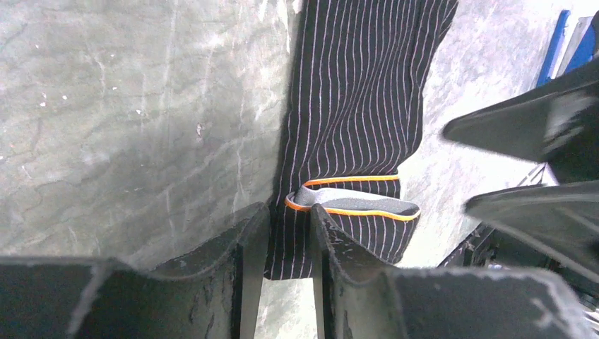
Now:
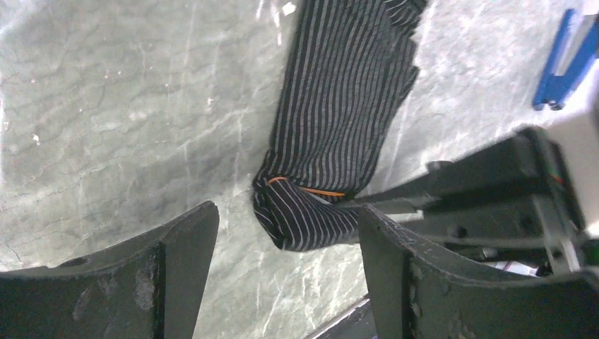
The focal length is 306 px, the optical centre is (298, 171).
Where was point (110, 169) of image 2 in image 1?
[57, 237]
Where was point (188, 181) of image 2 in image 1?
[172, 236]
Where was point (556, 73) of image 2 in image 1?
[551, 76]
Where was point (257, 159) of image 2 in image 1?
[260, 198]
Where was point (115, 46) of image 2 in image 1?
[56, 58]
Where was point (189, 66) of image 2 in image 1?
[171, 84]
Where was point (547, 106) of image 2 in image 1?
hidden
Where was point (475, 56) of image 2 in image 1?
[485, 61]
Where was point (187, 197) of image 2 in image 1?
[171, 257]
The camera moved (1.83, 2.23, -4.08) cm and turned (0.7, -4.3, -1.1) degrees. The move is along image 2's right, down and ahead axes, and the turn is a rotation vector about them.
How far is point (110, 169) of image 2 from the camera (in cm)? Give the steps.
Match in image 1: (57, 237)
Lens distortion: small
Without the rotation = (57, 237) rotated by (-0.7, 4.3, 1.1) degrees = (90, 233)
Disparity in y = 233 − 169 = 64 px
Pixels from centre = 233 − 171 = 62 px
Depth = (focal length × move down − pixels from centre × move ahead) ÷ disparity = (306 × 2.23 − 62 × (-4.08)) ÷ 64 = (682.38 − (-252.96)) ÷ 64 = 935.34 ÷ 64 = 14.6 cm
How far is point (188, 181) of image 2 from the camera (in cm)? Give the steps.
Match in image 1: (172, 236)
Lens distortion: small
Without the rotation = (172, 236) rotated by (-0.7, 4.3, 1.1) degrees = (197, 236)
Disparity in y = 236 − 181 = 55 px
Pixels from centre = 236 − 171 = 65 px
Depth = (focal length × move down − pixels from centre × move ahead) ÷ disparity = (306 × 2.23 − 65 × (-4.08)) ÷ 55 = (682.38 − (-265.2)) ÷ 55 = 947.58 ÷ 55 = 17.2 cm
